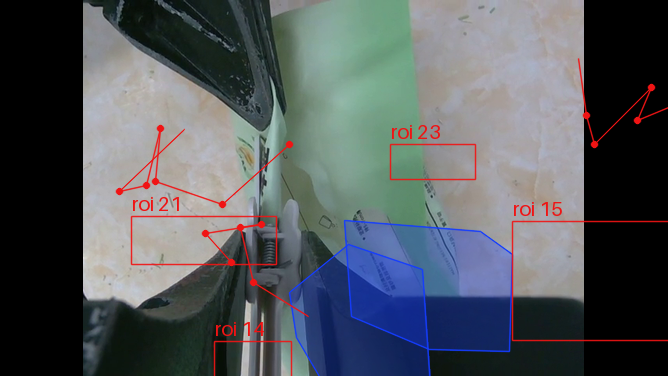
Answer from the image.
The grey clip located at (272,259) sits 0.01m from the gripper's fingertips.
